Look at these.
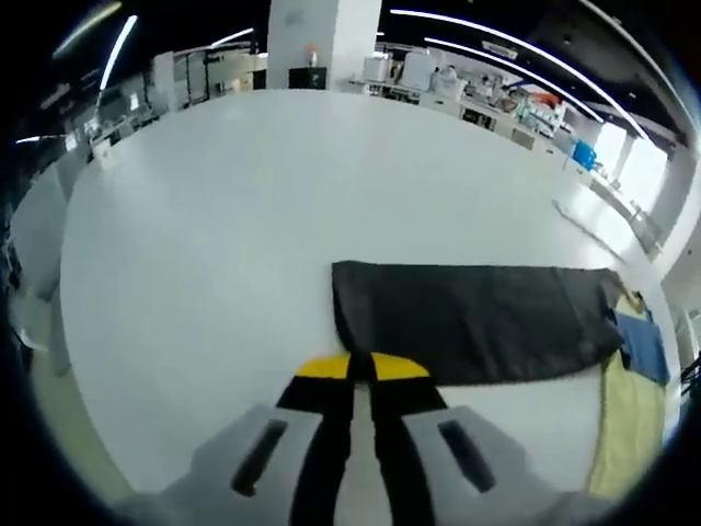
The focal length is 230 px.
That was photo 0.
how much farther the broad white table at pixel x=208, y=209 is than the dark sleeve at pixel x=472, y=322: 60 mm
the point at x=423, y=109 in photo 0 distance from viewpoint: 766 mm
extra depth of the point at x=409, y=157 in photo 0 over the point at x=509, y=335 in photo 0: 204 mm
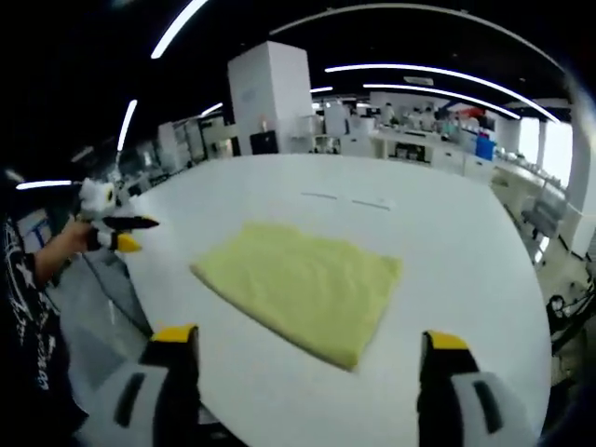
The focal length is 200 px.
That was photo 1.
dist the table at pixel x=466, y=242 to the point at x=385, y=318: 302 mm
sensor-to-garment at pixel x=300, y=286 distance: 311 mm
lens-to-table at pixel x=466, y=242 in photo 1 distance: 348 mm
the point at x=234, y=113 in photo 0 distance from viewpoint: 565 mm
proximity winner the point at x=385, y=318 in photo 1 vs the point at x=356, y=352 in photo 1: the point at x=356, y=352 in photo 1
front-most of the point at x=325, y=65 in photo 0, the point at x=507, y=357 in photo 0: the point at x=507, y=357 in photo 0
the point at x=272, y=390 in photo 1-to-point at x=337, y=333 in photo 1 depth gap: 57 mm
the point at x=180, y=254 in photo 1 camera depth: 417 mm
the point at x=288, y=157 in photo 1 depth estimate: 1183 mm
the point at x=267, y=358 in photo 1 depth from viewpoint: 213 mm
